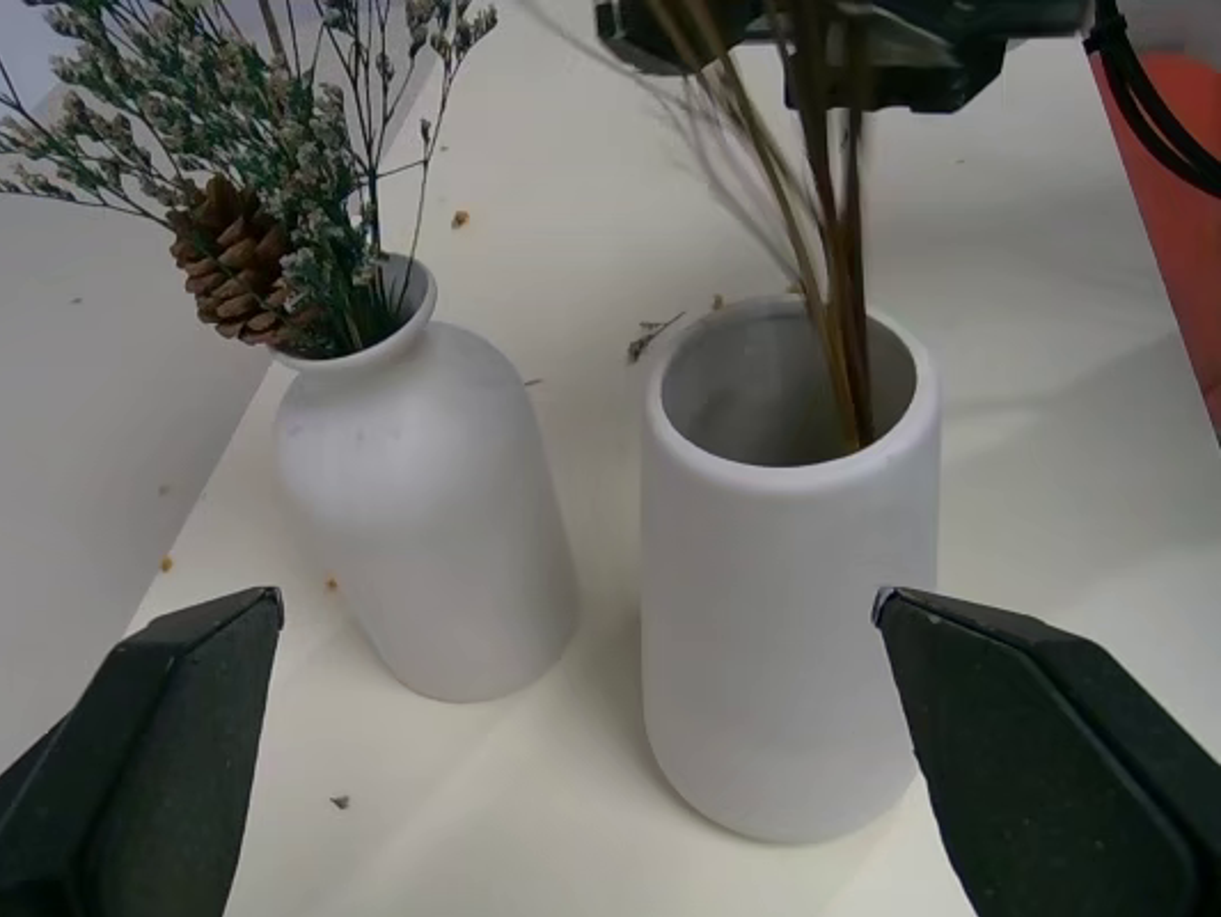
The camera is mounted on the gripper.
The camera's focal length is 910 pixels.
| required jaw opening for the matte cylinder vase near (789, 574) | 60 mm |
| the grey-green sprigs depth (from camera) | 170 mm |
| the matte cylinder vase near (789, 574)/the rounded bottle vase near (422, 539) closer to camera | the matte cylinder vase |
